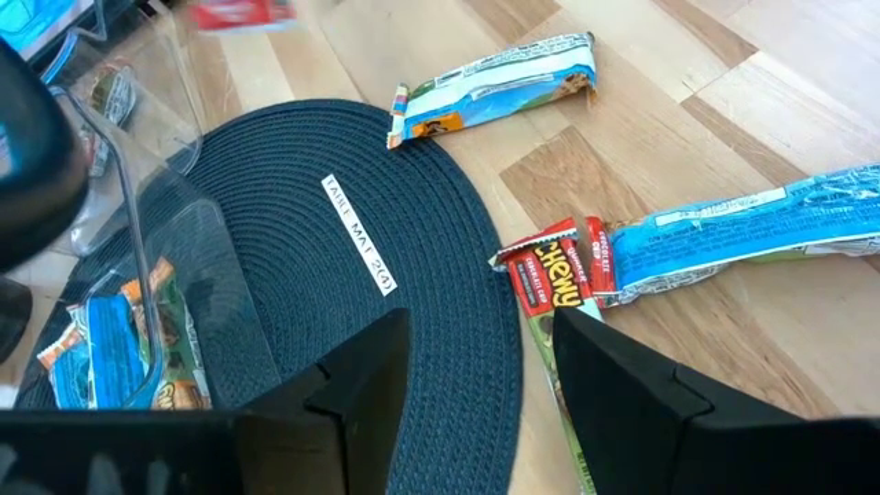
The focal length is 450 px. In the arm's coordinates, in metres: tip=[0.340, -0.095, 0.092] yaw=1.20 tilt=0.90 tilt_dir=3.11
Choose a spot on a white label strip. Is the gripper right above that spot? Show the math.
White label strip: at (358, 235)
Spot straight below the gripper: (557, 395)
Offset right in the image ≈ -0.104 m
Offset up in the image ≈ 0.096 m
Image right, in the arm's axes = (cos(yaw), sin(yaw)) = (cos(1.20), sin(1.20)) = (0.362, 0.932)
Image up, in the arm's axes = (-sin(yaw), cos(yaw)) = (-0.932, 0.362)
Move = offset right × image right + offset up × image up = -0.104 × (0.362, 0.932) + 0.096 × (-0.932, 0.362) = (-0.127, -0.062) m
Goal = tip + move = (0.340, -0.095) + (-0.127, -0.062) = (0.213, -0.157) m
Length of the move = √((-0.127)² + (-0.062)²) = 0.141 m
Lined up (within 0.02 m)? 0.141 ≥ 0.02, so no
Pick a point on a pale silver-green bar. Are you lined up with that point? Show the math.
Pale silver-green bar: at (494, 84)
Spot straight below the gripper: (557, 395)
Offset right in the image ≈ -0.010 m
Offset up in the image ≈ 0.158 m
Image right, in the arm's axes = (cos(yaw), sin(yaw)) = (cos(1.20), sin(1.20)) = (0.362, 0.932)
Image up, in the arm's axes = (-sin(yaw), cos(yaw)) = (-0.932, 0.362)
Move = offset right × image right + offset up × image up = -0.010 × (0.362, 0.932) + 0.158 × (-0.932, 0.362) = (-0.151, 0.048) m
Goal = tip + move = (0.340, -0.095) + (-0.151, 0.048) = (0.189, -0.047) m
Length of the move = √((-0.151)² + 0.048²) = 0.158 m
Lined up (within 0.02 m)? 0.158 ≥ 0.02, so no
